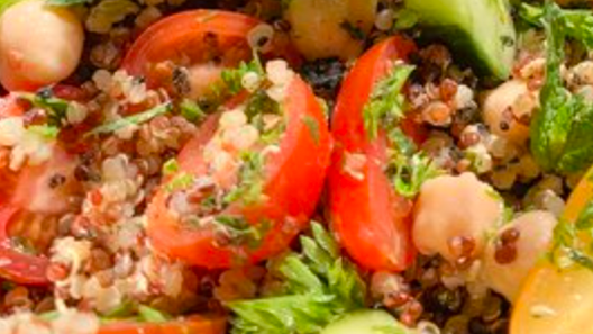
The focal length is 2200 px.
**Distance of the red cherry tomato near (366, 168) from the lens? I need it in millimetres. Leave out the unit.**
245

